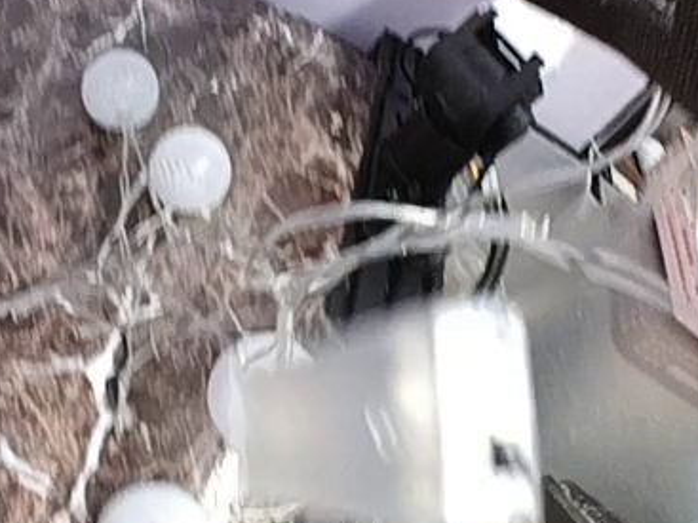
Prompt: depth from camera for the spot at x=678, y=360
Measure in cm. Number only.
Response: 62.3

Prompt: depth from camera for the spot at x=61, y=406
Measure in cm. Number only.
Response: 29.2

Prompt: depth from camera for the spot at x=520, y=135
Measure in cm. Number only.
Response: 44.2

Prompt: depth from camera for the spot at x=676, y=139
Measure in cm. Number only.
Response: 77.6

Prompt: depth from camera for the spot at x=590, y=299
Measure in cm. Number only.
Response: 58.9

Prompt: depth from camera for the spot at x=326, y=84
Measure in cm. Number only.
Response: 55.6

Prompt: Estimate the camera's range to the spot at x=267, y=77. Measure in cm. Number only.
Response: 51.9

